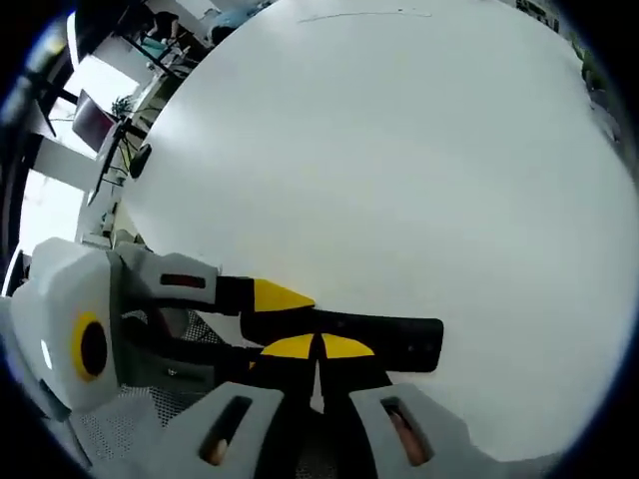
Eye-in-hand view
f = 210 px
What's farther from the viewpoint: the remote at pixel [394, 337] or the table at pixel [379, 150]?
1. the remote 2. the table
2.
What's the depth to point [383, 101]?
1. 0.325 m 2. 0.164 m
2.
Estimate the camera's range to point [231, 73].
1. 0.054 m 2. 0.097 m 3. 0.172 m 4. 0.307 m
4.
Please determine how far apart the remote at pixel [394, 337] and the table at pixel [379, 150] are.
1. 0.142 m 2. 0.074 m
1.
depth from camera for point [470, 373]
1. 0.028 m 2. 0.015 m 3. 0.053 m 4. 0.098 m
4.
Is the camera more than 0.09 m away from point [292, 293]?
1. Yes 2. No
1.
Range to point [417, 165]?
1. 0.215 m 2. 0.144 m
2.
